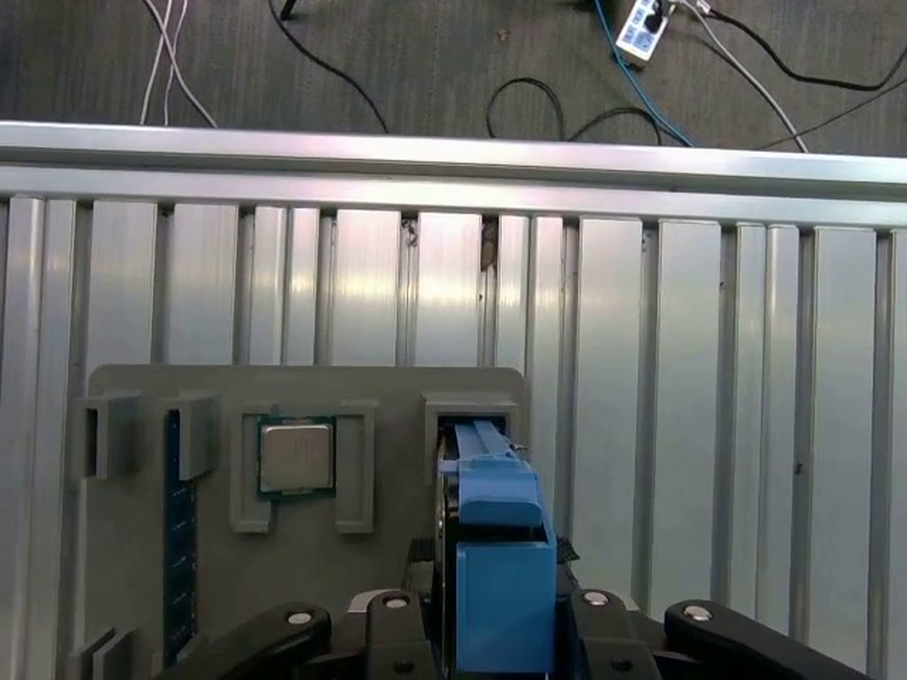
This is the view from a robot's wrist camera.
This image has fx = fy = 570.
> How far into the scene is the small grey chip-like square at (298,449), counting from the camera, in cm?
25.5
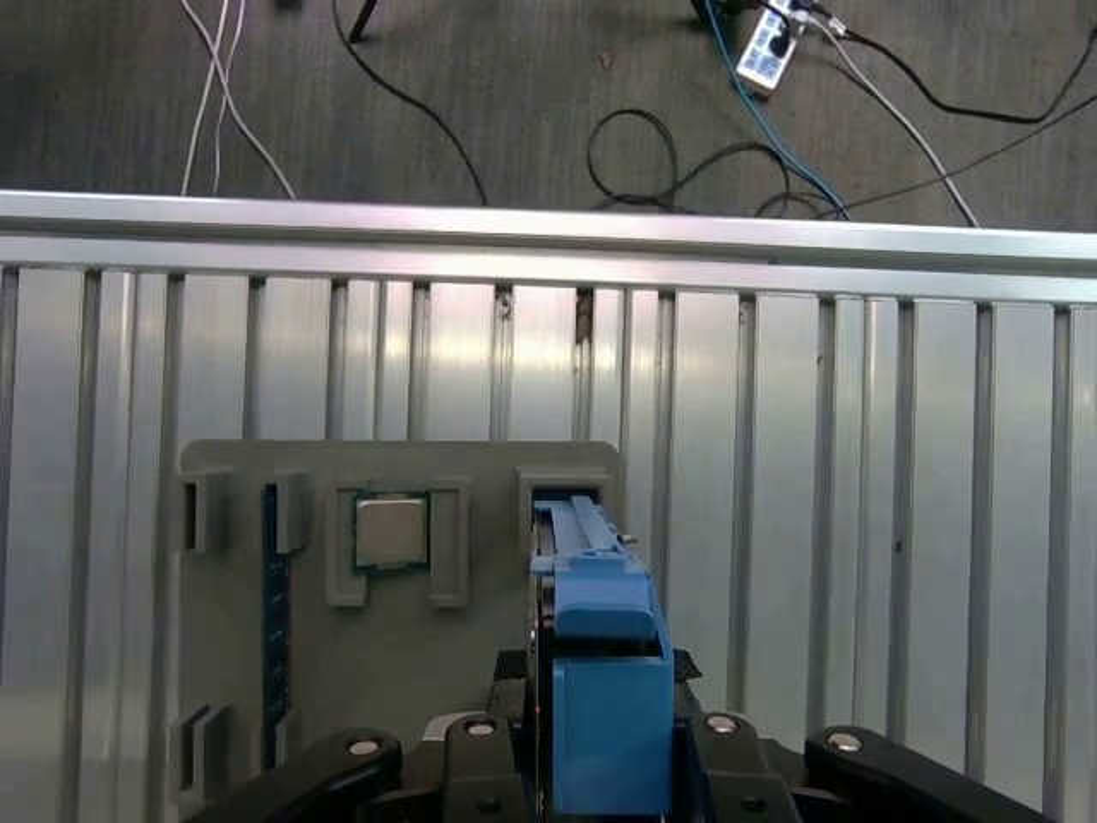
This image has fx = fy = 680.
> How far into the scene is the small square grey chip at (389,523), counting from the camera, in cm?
31.1
